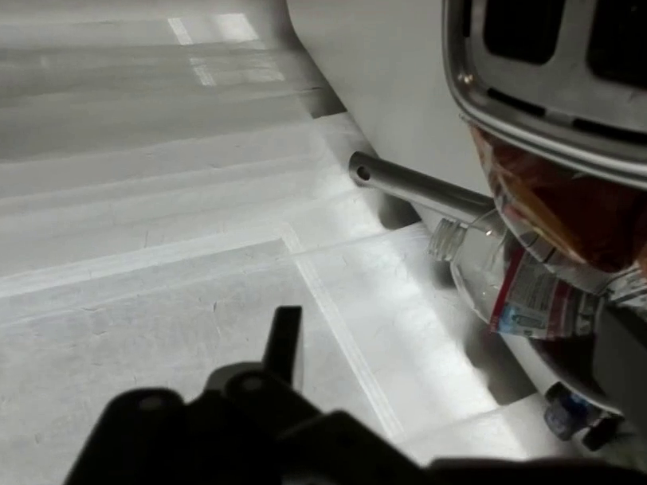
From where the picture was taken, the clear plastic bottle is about 35.1 cm away.
